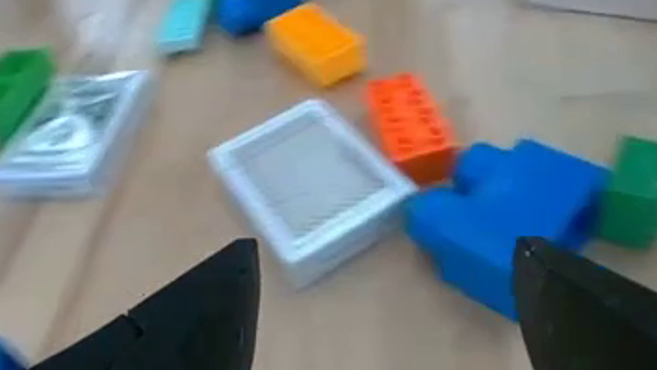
[request] If the image were displayed upside down on a monitor, which of the blue brick located at x=509, y=212 or the orange-red brick located at x=411, y=127 would a viewer see further down the screen?
[reply] the orange-red brick
[request] Which way, left or right, should you tell someone standing in front of the camera and facing it to turn so the blue brick located at x=509, y=212 is straight ahead?
[reply] left
